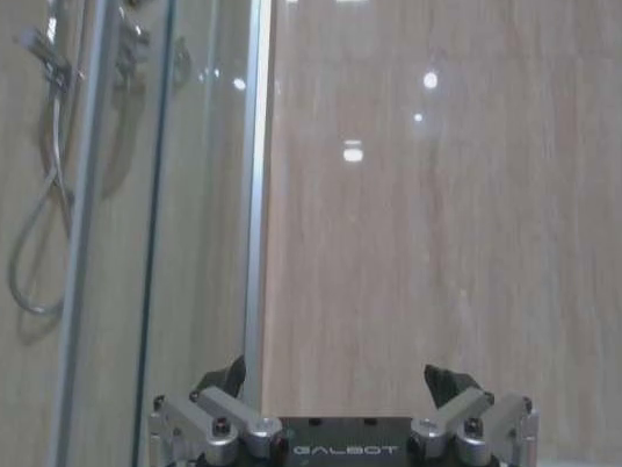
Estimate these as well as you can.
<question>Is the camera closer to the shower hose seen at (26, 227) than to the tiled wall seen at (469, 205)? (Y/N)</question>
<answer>N.</answer>
